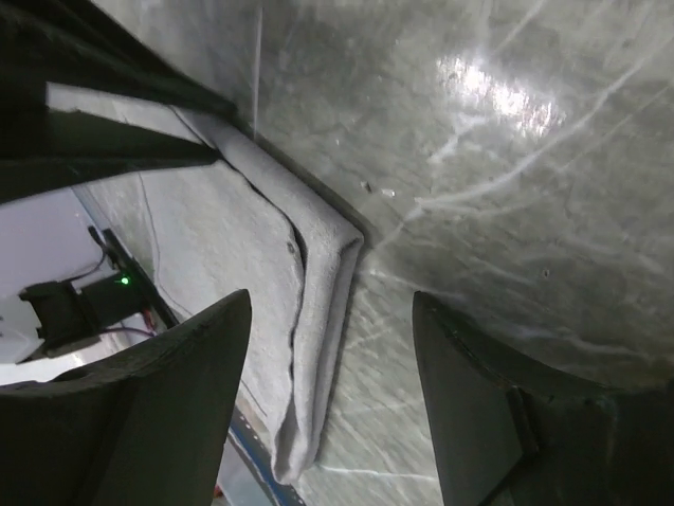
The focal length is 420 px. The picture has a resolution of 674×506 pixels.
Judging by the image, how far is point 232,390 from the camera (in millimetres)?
130

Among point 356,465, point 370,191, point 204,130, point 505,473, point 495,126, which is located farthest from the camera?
point 356,465

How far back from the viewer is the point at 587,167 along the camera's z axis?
0.090m

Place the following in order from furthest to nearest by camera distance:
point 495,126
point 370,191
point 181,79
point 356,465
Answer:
point 356,465 > point 181,79 > point 370,191 > point 495,126

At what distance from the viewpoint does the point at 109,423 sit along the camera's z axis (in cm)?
6.4

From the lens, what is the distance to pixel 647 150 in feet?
0.264

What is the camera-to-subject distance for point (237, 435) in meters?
0.484

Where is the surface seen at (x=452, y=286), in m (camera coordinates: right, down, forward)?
(0.038, 0.011, 0.136)

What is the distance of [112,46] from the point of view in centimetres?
16.6

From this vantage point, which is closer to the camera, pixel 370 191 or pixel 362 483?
pixel 370 191

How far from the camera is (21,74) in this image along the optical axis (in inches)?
5.09

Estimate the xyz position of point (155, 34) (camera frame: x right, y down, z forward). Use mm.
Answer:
(-100, -120, 227)

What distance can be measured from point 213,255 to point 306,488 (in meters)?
0.232

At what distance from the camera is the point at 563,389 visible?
6.6 cm

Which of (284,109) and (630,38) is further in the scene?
(284,109)

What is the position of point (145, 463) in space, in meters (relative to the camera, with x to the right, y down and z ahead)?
(-0.035, 0.038, 0.076)

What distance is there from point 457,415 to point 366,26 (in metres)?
0.107

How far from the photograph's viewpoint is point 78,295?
0.520 metres

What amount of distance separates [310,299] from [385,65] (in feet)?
0.330

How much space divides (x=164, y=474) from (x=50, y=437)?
0.118 feet

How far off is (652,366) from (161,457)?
111mm

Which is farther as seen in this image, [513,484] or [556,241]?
[556,241]

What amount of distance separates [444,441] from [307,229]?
0.092 meters
